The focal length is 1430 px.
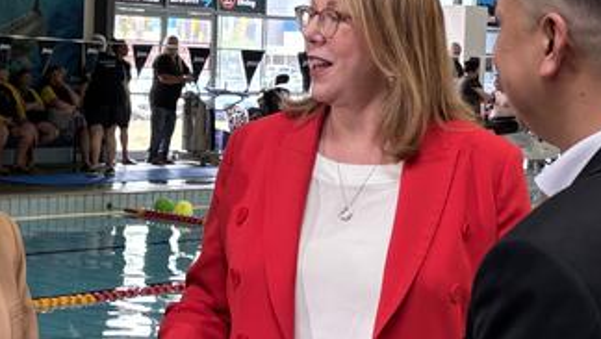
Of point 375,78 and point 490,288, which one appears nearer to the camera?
point 490,288

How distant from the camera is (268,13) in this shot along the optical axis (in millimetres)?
20546

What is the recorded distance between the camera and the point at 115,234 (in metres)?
11.5

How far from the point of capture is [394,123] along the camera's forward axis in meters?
2.31

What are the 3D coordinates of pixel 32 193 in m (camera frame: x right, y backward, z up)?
(-2.40, -12.77, -0.22)

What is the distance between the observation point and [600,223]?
1260 mm

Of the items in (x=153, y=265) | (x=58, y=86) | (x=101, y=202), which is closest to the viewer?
(x=153, y=265)

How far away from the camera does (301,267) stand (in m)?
2.25

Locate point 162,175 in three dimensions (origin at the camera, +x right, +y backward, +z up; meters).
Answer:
(-1.51, -15.62, -0.06)

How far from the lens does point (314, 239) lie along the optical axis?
2270 millimetres

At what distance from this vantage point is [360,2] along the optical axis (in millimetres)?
2301

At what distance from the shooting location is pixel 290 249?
7.38 ft

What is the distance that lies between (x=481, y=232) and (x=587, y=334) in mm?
1066

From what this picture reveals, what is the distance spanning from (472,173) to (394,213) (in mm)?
144

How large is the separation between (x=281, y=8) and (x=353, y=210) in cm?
1886

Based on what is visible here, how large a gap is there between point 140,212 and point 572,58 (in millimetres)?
11536

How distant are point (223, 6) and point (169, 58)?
9.81 ft

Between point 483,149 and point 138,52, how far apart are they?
15.3 metres

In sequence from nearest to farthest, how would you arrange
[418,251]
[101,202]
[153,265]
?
[418,251] < [153,265] < [101,202]

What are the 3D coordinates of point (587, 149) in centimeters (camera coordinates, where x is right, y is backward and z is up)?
(27, -137, 2)

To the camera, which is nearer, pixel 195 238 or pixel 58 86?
pixel 195 238

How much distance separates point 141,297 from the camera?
8.72 metres

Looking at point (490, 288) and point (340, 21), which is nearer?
point (490, 288)
